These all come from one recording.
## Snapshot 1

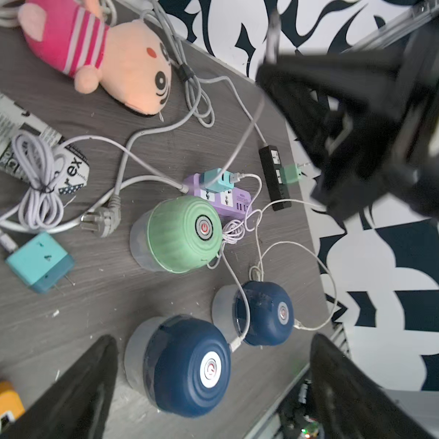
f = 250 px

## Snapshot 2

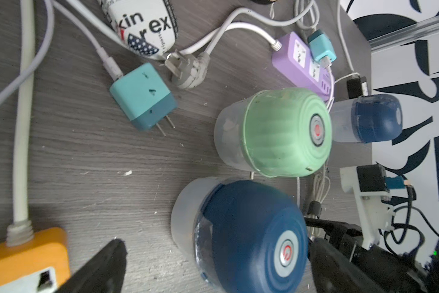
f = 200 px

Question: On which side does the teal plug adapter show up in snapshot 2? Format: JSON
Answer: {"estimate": "left"}

